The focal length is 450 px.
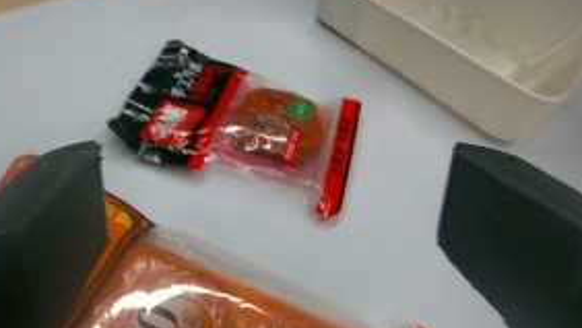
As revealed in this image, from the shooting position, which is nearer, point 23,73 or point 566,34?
point 23,73

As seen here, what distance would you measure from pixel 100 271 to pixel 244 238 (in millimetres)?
82

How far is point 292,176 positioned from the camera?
283 millimetres

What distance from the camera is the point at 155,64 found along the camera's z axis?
32.5 centimetres

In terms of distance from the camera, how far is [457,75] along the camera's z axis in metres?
0.353

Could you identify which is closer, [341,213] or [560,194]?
[560,194]

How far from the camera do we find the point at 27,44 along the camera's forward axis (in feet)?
1.057

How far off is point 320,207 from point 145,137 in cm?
11.8

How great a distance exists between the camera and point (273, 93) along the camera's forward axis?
31.7 cm

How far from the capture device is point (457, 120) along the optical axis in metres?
0.375

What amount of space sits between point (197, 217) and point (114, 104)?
11.0 cm

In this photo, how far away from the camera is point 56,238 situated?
0.072 metres

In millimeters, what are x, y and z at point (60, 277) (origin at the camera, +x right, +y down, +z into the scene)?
(-40, 20, 73)

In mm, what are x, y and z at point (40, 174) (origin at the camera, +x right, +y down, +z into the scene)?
(-47, 2, 79)

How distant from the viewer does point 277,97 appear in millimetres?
314

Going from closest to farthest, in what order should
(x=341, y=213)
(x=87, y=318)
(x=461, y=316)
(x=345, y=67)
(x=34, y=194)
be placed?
1. (x=34, y=194)
2. (x=87, y=318)
3. (x=461, y=316)
4. (x=341, y=213)
5. (x=345, y=67)

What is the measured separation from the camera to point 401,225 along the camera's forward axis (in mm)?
289

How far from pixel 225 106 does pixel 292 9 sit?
0.179m

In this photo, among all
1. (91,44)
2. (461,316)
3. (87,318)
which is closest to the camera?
(87,318)

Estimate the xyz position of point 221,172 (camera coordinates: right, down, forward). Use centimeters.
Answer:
(-4.5, 0.5, 28.2)

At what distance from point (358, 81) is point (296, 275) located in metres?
0.196

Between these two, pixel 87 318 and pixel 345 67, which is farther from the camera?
pixel 345 67

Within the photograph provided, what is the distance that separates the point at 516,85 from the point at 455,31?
0.536ft
